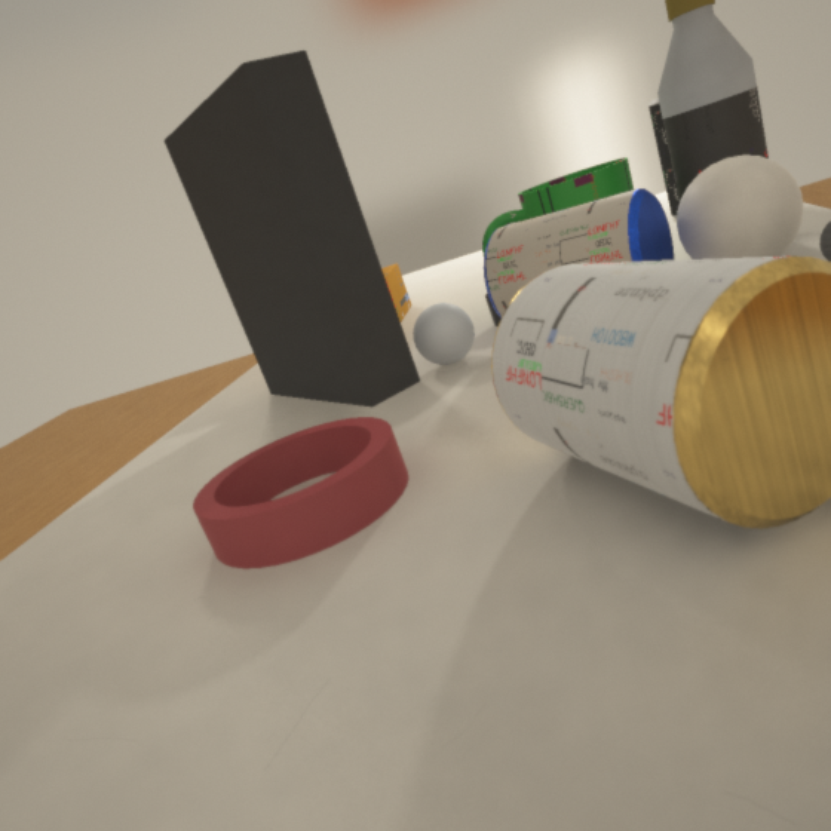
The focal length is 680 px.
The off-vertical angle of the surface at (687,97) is 0 deg.
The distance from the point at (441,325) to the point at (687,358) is 293 mm.
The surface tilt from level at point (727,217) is 79 deg.
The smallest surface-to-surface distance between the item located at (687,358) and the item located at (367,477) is 55 mm.
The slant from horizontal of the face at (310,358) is 90 deg.
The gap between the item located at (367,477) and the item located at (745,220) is 242 mm.
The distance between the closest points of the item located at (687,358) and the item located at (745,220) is 170 mm.
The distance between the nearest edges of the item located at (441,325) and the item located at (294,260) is 11 mm.
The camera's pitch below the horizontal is 18 deg.
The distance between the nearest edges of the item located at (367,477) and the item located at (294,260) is 85 mm.
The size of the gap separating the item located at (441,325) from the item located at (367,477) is 126 mm.
